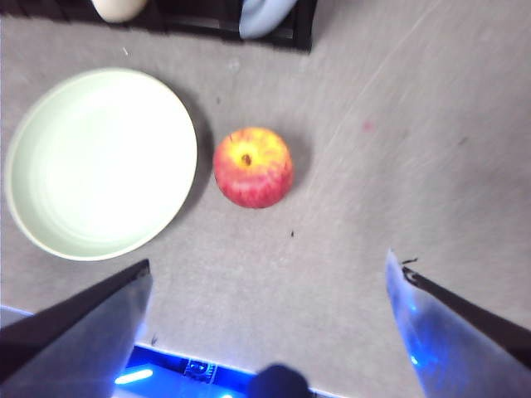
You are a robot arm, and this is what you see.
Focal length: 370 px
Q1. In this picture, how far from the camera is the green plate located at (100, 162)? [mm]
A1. 399 mm

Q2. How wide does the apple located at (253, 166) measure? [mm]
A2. 69 mm

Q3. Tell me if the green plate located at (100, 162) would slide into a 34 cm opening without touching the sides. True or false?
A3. true

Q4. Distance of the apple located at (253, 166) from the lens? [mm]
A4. 316 mm

